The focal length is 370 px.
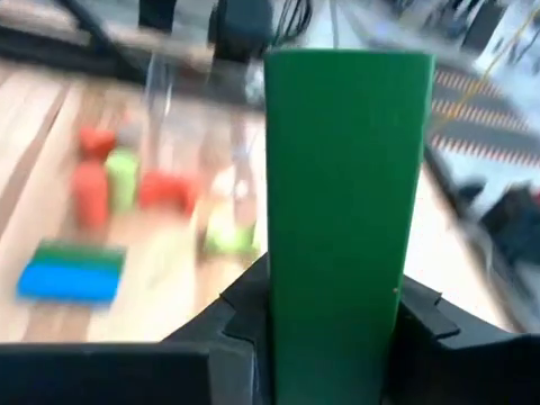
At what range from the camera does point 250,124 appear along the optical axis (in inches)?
22.78

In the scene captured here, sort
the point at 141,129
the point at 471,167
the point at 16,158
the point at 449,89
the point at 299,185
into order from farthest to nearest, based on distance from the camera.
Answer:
the point at 449,89, the point at 471,167, the point at 141,129, the point at 16,158, the point at 299,185

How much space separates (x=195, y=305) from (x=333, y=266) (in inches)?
12.22

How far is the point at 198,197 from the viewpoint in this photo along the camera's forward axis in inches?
17.60

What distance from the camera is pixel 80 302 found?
0.33 metres

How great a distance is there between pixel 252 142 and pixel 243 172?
0.237ft

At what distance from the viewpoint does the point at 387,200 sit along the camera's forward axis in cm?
6.4

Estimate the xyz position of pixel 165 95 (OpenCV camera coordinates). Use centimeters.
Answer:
(-15.9, -16.5, 56.3)

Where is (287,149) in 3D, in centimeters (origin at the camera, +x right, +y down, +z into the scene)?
(0.3, -0.9, 6.1)

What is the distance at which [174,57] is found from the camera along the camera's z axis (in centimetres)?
58.7

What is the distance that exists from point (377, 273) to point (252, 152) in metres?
0.47

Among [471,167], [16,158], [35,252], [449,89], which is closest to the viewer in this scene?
[35,252]

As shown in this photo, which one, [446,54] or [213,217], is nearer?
[213,217]

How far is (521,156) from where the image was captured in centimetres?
288.0

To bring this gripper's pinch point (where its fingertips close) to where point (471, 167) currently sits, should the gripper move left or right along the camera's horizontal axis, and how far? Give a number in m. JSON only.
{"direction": "right", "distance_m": 1.447}

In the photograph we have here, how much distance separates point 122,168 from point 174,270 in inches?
4.61

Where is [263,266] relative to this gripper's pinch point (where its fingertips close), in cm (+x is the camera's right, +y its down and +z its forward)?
(-1.7, -0.3, -1.6)

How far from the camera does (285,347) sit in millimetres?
76

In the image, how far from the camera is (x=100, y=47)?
1.654 ft

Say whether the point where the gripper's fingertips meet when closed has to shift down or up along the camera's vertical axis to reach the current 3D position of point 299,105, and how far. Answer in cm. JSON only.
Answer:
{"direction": "up", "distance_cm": 3.5}

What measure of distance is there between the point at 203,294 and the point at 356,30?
3899 mm

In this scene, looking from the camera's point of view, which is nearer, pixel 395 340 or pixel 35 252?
pixel 395 340

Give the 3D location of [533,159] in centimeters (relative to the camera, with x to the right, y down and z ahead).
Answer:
(220.3, -36.2, 290.6)

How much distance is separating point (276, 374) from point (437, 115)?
327.0cm

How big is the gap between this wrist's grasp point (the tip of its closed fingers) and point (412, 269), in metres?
0.41

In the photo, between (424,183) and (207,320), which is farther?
(424,183)

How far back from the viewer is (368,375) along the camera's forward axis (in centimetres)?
7.8
